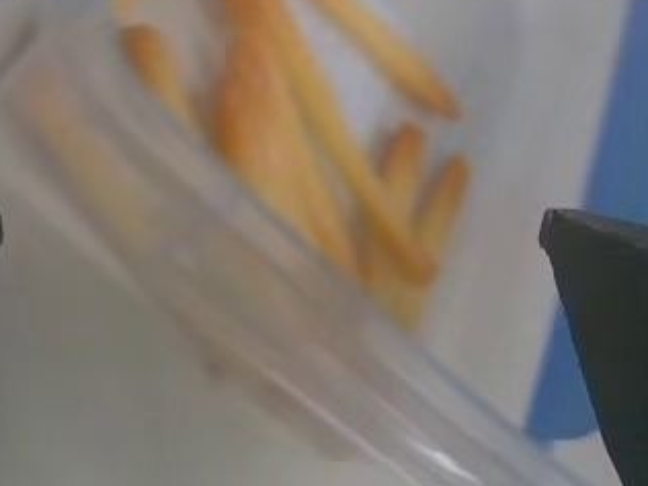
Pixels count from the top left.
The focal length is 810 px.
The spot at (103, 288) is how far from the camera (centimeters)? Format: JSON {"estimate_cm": 13.4}
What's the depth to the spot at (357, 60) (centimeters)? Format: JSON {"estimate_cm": 18.8}
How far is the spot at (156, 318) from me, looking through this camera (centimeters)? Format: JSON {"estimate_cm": 14.0}
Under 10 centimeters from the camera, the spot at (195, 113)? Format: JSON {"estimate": false}
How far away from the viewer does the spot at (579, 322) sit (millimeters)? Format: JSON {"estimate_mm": 98}
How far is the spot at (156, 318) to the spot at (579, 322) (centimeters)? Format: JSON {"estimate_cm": 7.2}
